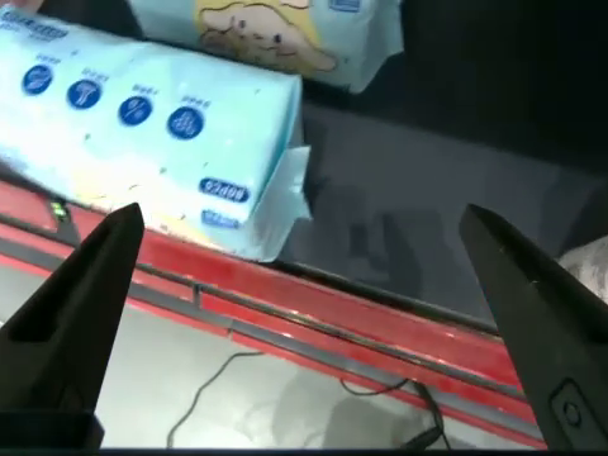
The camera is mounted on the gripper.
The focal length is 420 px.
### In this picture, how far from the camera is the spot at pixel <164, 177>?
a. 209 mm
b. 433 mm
a. 209 mm

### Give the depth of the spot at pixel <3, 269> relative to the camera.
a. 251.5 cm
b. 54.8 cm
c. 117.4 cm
c. 117.4 cm

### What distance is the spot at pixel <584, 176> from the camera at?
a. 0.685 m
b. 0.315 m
b. 0.315 m

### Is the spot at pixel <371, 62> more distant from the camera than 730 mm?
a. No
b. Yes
a. No

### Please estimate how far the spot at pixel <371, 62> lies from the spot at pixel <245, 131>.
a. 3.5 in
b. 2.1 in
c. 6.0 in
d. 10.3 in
c. 6.0 in

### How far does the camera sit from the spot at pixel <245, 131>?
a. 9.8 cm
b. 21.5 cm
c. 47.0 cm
b. 21.5 cm

